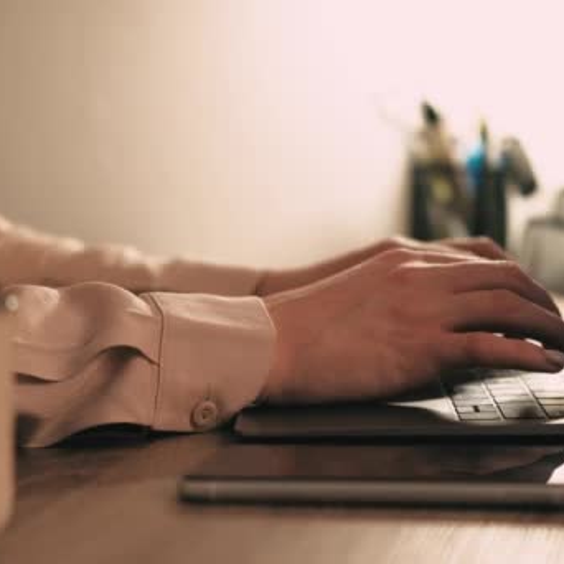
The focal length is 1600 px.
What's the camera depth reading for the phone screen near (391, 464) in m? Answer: 0.551
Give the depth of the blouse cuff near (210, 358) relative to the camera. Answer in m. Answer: 0.621
